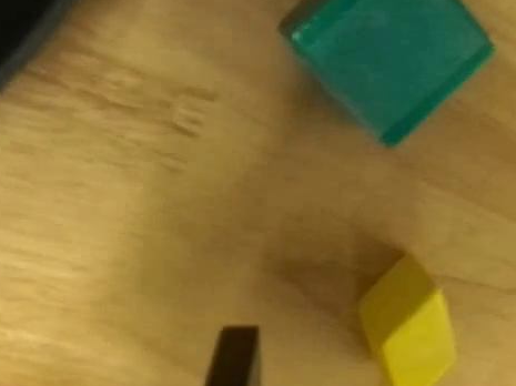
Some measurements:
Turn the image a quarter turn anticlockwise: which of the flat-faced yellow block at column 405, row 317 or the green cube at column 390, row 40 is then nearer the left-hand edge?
the green cube
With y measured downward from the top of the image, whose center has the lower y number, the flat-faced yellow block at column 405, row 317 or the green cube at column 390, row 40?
the green cube
